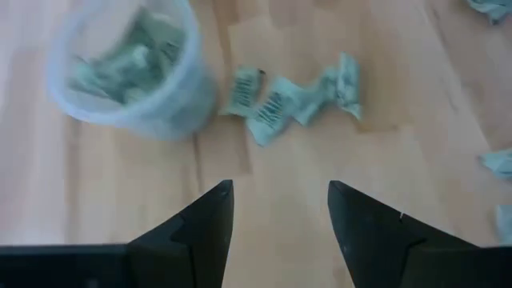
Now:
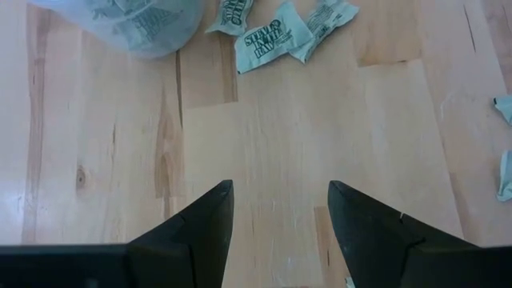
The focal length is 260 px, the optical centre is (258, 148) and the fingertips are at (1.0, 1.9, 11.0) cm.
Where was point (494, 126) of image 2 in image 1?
[484, 179]
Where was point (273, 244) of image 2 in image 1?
out of view
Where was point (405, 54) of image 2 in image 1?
[396, 122]
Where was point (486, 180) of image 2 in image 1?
[483, 227]
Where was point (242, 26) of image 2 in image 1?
[251, 107]
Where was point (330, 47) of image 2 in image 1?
[330, 119]
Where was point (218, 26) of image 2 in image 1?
[230, 108]
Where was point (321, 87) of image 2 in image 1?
[325, 152]
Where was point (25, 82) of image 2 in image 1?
[61, 166]
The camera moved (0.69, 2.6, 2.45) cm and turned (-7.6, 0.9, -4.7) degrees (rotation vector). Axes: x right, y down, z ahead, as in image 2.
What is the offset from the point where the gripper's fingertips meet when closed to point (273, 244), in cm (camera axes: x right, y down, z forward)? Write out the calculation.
In image 1: out of view, so can't triangulate
Depth ≈ 17.0 cm
Right of the camera = (x - centre x) * depth / focal length = (273 - 258) * 17.0 / 260 = 1.0 cm
Down from the camera = (y - centre y) * depth / focal length = (244 - 148) * 17.0 / 260 = 6.3 cm
Offset = (right, down, depth) - fingertips = (1.0, 6.3, 17.0) - (1.0, 1.9, 11.0) = (0.0, 4.4, 6.0) cm
Would closing now pinch that exact spot? no
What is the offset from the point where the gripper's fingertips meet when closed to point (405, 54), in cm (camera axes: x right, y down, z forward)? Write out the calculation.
In image 1: (396, 122)
Lens distortion: small
Corrected for the turn = (396, 122) rotated by (7.6, -0.9, 4.7) degrees = (397, 98)
Parallax in y = 98 - 54 = 44 px
Pixels from centre = 98 - 148 = -50 px
Depth = (focal length * move down - pixels from centre * move ahead) / parallax = (260 * 2.6 - (-50) * 2.45) / 44 = (676 - (-122.5)) / 44 = 798.5 / 44 = 18.1 cm
Right of the camera = (x - centre x) * depth / focal length = (405 - 258) * 18.1 / 260 = 10.2 cm
Down from the camera = (y - centre y) * depth / focal length = (54 - 148) * 18.1 / 260 = -6.5 cm
Offset = (right, down, depth) - fingertips = (10.2, -6.5, 18.1) - (1.0, 1.9, 11.0) = (9.2, -8.4, 7.1) cm
Would closing now pinch that exact spot? no
